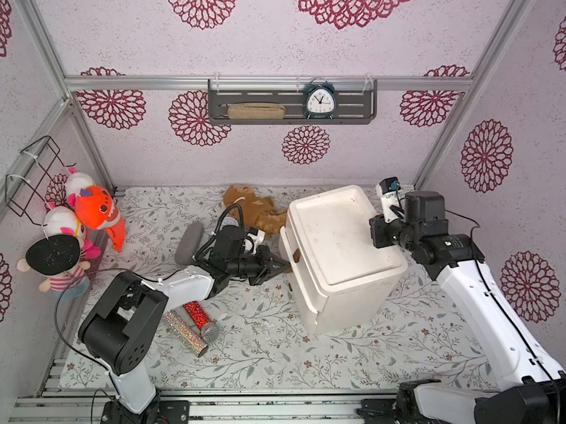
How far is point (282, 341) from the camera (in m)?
0.87
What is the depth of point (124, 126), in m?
1.08
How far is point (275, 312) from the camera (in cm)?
92.6
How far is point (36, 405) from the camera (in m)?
0.78
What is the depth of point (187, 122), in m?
1.07
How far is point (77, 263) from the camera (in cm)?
84.0
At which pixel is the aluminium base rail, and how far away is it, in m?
(42, 419), 0.768 m
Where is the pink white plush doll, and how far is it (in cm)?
(66, 220), 87.0 cm
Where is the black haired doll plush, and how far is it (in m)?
(58, 256), 0.783 m
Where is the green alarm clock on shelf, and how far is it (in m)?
(320, 99), 0.918 m
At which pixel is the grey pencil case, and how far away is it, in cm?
(188, 245), 104.2 cm
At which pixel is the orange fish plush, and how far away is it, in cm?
(96, 206), 90.9 cm
